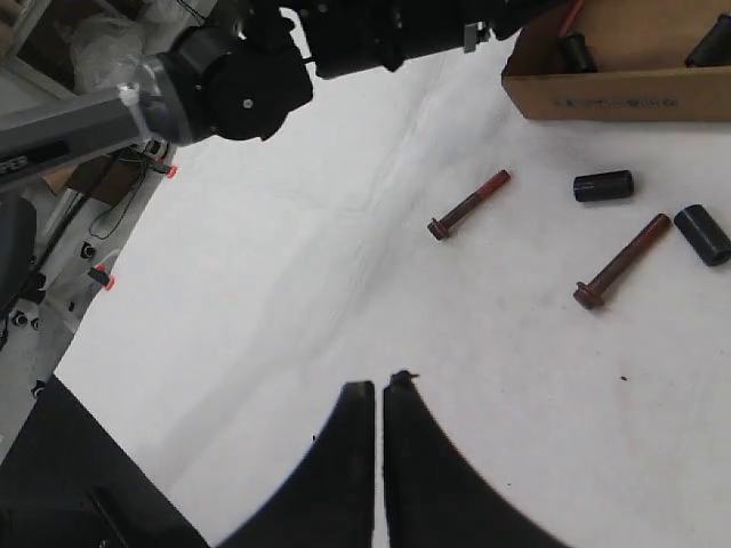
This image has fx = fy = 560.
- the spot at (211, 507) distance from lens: 49 centimeters
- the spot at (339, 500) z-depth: 7 centimeters
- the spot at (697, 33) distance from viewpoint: 39 centimeters
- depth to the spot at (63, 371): 74 centimeters
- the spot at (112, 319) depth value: 72 centimeters
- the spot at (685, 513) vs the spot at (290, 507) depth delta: 22 centimeters
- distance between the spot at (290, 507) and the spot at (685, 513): 30 centimeters
